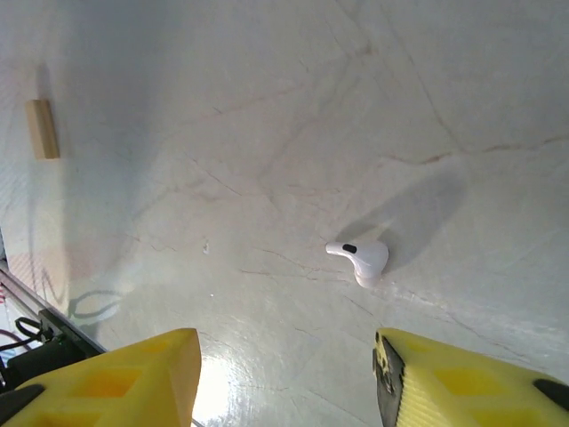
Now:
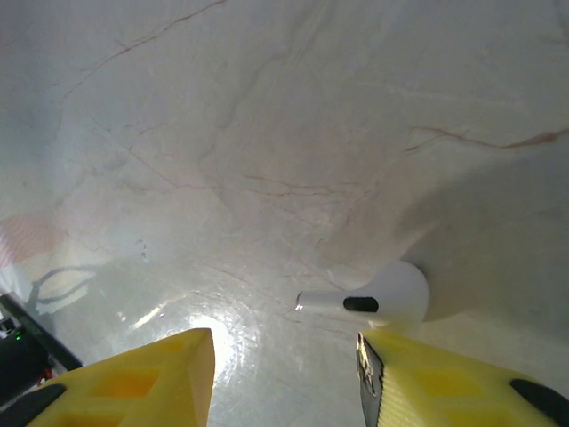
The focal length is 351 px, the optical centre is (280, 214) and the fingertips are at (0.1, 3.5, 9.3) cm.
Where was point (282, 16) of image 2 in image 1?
[316, 101]
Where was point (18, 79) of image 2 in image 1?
[128, 128]
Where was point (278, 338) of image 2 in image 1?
[301, 295]
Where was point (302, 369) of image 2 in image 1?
[316, 316]
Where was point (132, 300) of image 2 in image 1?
[186, 287]
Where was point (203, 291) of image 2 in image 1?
[249, 268]
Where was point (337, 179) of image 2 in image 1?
[342, 184]
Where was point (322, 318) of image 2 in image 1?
[331, 272]
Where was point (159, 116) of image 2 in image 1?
[235, 152]
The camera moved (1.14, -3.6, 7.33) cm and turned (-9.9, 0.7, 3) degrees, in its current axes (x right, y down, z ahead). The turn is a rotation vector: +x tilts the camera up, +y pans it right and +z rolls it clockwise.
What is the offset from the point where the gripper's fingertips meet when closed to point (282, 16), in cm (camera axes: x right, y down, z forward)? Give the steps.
In image 1: (316, 101)
Lens distortion: small
With the camera's turn undone = (316, 101) rotated by (9.9, -0.7, -3) degrees = (306, 28)
Parallax in x = 306 - 282 = 24 px
Pixels from centre = 306 - 280 = 26 px
Depth = (focal length * move right - pixels from centre * move ahead) / parallax = (351 * 1.14 - 26 * 7.33) / 24 = (400.14 - 190.58) / 24 = 209.56 / 24 = 8.7 cm
Right of the camera = (x - centre x) * depth / focal length = (282 - 280) * 8.7 / 351 = 0.0 cm
Down from the camera = (y - centre y) * depth / focal length = (16 - 214) * 8.7 / 351 = -4.9 cm
Offset = (right, down, depth) - fingertips = (0.0, -4.9, 8.7) - (0.1, 3.5, 9.3) = (-0.1, -8.4, -0.6) cm
Between the fingers? no
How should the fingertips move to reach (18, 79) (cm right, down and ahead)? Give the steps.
In image 1: (128, 128)
Lens distortion: small
With the camera's turn undone = (128, 128) rotated by (9.9, -0.7, -3) degrees = (108, 68)
Parallax in x = 108 - 18 = 90 px
Pixels from centre = 108 - 280 = -172 px
Depth = (focal length * move right - pixels from centre * move ahead) / parallax = (351 * 1.14 - (-172) * 7.33) / 90 = (400.14 - (-1260.76)) / 90 = 1660.9 / 90 = 18.5 cm
Right of the camera ~ -14.0 cm
Down from the camera ~ -7.2 cm
Offset = (right, down, depth) - fingertips = (-14.0, -7.2, 18.5) - (0.1, 3.5, 9.3) = (-14.1, -10.7, 9.2) cm
Between the fingers? no
